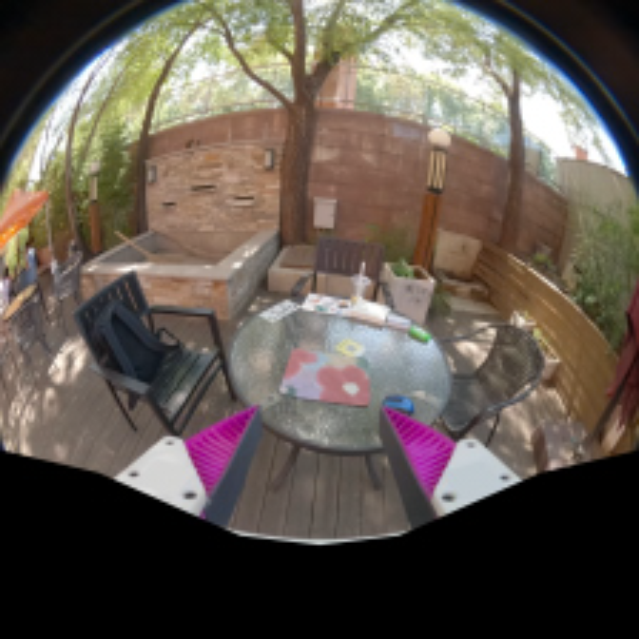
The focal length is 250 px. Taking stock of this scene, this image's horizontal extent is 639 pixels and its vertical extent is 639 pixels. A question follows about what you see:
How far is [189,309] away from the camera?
114.8cm

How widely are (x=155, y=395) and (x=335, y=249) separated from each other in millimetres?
1434

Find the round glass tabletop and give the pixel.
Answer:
[338, 366]

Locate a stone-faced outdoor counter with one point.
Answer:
[189,263]

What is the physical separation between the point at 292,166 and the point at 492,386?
10.902 ft

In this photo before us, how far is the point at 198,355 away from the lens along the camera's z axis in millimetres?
1184

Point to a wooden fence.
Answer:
(557,329)

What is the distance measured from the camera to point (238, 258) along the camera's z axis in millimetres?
2388

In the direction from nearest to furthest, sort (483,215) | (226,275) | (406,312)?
(226,275) → (406,312) → (483,215)

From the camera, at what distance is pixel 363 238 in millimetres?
3739

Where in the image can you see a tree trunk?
(298, 144)

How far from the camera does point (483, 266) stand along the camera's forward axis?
3303mm

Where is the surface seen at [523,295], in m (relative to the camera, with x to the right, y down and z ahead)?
(2.537, -0.292, 2.310)

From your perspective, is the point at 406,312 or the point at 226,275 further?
the point at 406,312

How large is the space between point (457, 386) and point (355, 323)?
0.75 meters

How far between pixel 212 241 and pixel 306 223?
1.54 m

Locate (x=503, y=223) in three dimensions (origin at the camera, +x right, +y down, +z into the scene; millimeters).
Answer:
(2767, -1428, 2776)

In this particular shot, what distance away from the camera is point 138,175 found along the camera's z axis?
2.84 meters

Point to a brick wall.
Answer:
(343, 172)

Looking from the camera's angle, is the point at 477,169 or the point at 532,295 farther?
the point at 477,169

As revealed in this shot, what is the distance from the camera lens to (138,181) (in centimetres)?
289.0

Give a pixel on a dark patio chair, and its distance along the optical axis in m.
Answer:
[135, 343], 0.948 m

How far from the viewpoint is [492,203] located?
10.174 ft
